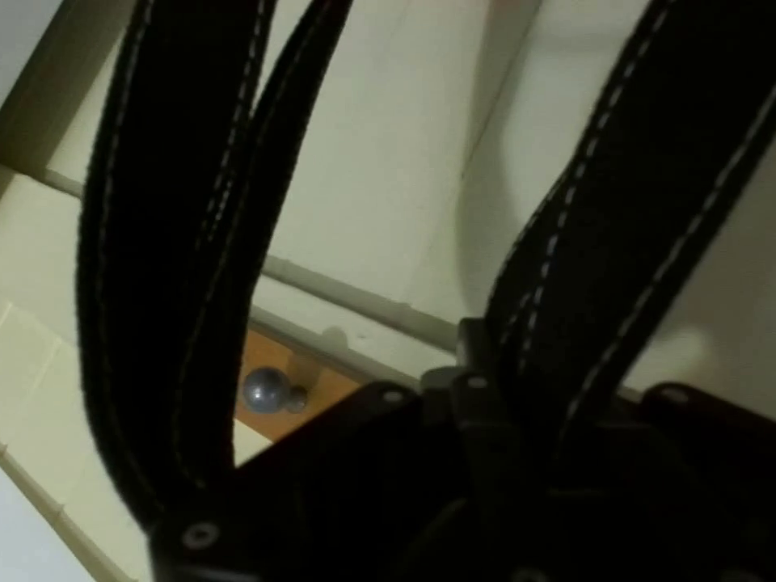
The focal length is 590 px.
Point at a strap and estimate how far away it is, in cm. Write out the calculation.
Location: (717, 59)
Edge pixels: (572, 157), (712, 237)
Apparent size = √((712 - 572)² + (237 - 157)²) = 161 px
Real size ≈ 2.9 cm
Distance from the camera = focal length × real size / apparent size = 590 × 2.9 / 161 = 10.6 cm
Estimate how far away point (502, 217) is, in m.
0.283
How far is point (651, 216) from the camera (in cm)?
10.6
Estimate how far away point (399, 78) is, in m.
0.334
